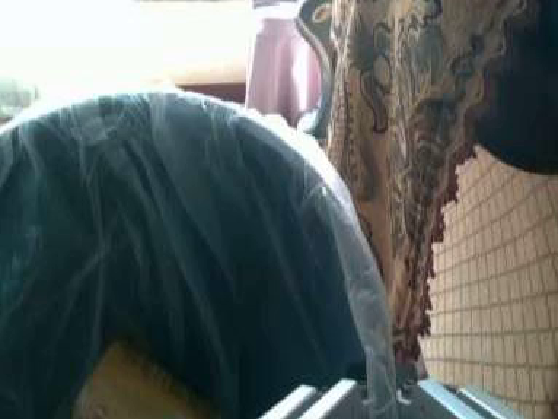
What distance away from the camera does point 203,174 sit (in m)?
0.23

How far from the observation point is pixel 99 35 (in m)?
2.75

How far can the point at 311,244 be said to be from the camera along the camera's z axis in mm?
218

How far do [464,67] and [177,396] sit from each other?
22.3cm

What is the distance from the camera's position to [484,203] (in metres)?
0.56

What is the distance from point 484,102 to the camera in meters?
0.29

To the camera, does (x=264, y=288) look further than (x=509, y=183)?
No

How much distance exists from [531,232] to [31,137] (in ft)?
1.44

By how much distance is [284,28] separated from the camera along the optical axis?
7.485ft

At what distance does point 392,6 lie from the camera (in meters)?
0.37

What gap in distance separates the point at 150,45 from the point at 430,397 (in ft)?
9.72

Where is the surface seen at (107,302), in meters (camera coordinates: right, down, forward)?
(-0.082, 0.034, 0.245)

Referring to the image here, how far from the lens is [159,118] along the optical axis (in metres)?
0.23

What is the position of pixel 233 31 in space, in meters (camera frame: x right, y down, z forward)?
(-0.251, -0.773, 2.844)

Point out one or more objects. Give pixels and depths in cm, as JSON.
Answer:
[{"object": "trash bin", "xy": [102, 254], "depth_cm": 24.1}]

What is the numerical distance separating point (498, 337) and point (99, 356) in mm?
439

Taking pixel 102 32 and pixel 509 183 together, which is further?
pixel 102 32

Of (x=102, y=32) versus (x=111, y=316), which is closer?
(x=111, y=316)
